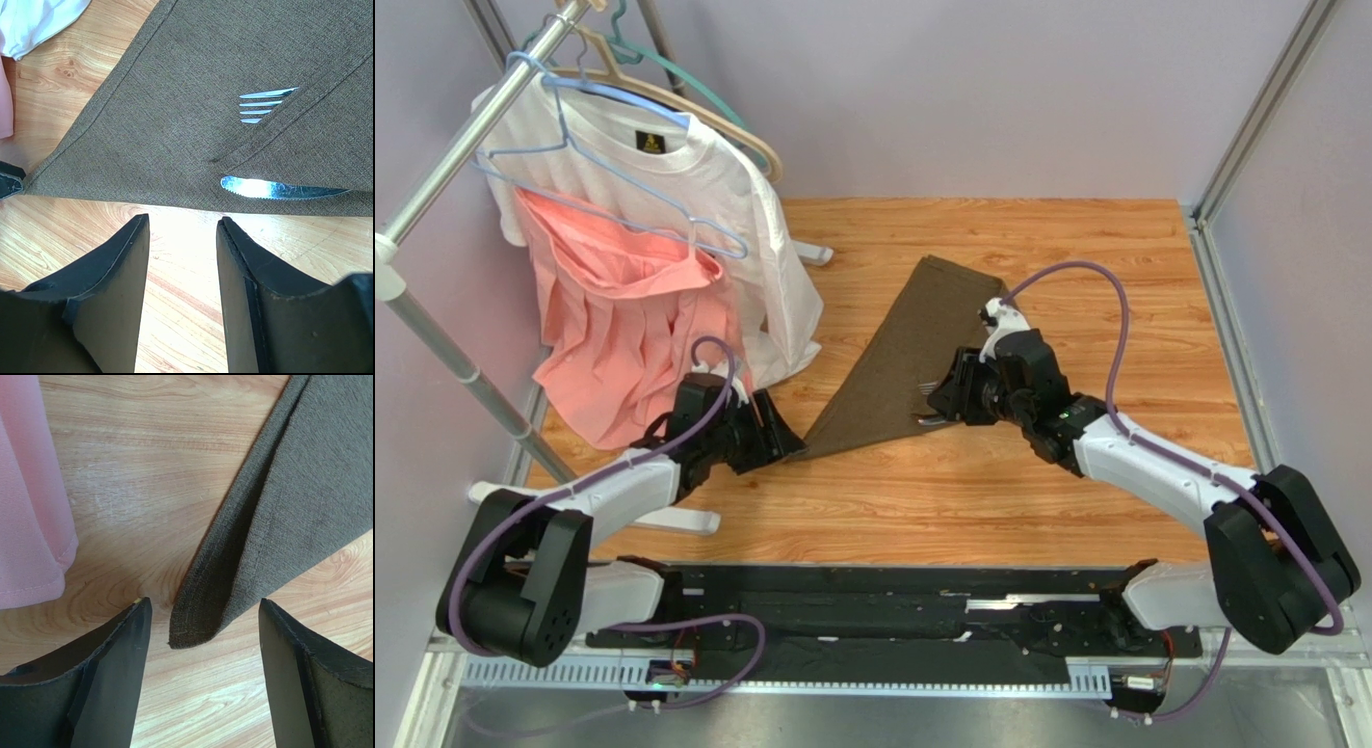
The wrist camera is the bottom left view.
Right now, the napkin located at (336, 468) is 4.8 in from the gripper tips.
